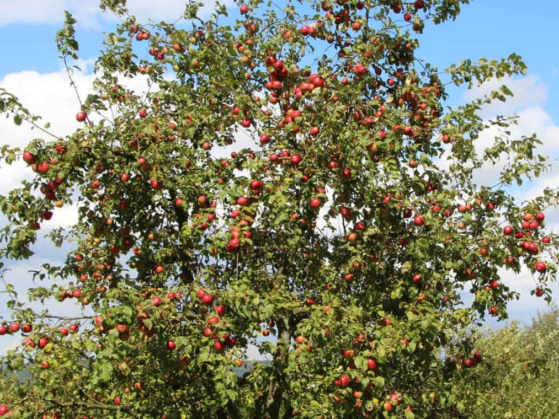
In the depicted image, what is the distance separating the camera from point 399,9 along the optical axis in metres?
9.28

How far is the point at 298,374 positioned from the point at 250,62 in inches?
194

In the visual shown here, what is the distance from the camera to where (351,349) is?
6783 millimetres

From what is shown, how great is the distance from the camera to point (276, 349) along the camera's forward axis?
7.62 meters

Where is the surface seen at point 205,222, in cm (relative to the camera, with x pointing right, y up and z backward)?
(-97, -17, -719)

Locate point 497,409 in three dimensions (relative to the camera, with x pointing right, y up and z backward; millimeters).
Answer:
(5788, -5313, -14610)

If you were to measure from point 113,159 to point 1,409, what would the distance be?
10.9 feet

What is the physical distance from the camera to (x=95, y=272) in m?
8.56

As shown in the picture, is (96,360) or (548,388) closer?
(96,360)

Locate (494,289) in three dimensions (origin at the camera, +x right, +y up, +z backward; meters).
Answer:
(2.98, -1.10, -7.62)

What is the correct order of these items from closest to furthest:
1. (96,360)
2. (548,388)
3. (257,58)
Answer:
(96,360)
(257,58)
(548,388)

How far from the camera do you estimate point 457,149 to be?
24.4 ft

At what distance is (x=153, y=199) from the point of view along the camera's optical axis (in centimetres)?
760

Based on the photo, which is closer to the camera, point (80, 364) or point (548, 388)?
point (80, 364)

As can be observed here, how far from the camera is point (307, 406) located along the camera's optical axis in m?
7.43

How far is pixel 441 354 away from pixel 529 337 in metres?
17.8

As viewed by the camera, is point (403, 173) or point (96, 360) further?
point (403, 173)

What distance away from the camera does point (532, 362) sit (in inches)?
468

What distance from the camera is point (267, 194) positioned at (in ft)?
22.9

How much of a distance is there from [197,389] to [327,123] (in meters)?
4.12

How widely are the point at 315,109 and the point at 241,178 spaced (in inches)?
55.3

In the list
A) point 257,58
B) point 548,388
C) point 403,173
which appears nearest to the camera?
point 403,173

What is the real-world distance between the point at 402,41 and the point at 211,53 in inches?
121
